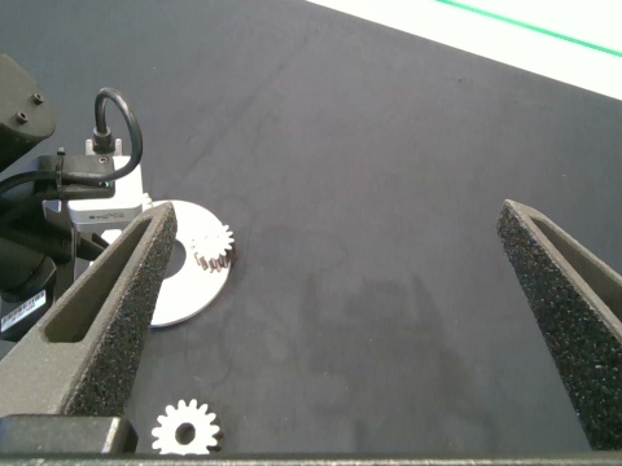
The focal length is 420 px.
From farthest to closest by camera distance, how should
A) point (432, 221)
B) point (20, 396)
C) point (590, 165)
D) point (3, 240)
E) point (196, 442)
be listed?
point (590, 165) → point (432, 221) → point (196, 442) → point (3, 240) → point (20, 396)

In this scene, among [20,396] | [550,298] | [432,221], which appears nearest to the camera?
[20,396]

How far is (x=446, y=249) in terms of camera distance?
453 millimetres

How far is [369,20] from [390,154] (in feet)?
0.937

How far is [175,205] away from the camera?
17.95 inches

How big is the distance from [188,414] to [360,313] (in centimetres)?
17.9

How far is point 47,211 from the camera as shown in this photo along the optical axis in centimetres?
27.7

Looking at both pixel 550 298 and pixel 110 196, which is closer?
pixel 550 298

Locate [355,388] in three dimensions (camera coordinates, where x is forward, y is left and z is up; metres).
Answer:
(0.371, -0.039, -0.138)

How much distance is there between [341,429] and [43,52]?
64.2 centimetres

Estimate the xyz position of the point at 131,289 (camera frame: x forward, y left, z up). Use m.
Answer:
(0.091, 0.039, -0.012)

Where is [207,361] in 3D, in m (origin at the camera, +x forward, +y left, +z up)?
(0.377, 0.093, -0.117)

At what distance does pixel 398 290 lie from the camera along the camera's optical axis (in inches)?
16.73

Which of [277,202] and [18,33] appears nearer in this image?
[277,202]

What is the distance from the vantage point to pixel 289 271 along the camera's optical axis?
0.430m

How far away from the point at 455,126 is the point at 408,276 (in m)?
0.237

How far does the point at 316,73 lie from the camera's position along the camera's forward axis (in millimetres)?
596

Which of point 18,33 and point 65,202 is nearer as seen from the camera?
point 65,202

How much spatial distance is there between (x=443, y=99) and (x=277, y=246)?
12.73 inches

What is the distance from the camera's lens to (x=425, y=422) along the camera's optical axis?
1.180 feet

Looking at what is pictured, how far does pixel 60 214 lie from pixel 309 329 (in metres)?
0.231

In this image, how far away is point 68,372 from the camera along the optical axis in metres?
0.070

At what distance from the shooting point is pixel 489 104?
58.0 centimetres
